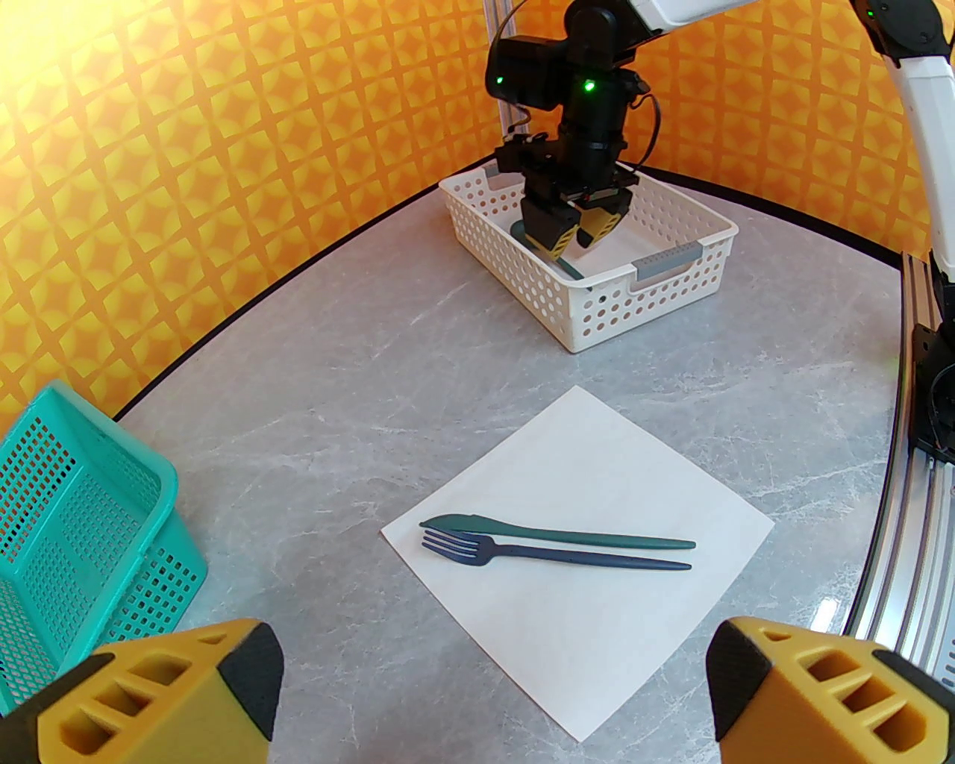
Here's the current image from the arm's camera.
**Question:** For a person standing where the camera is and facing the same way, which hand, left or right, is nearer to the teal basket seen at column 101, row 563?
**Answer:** left

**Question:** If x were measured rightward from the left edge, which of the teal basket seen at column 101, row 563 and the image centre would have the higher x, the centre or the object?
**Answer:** the centre

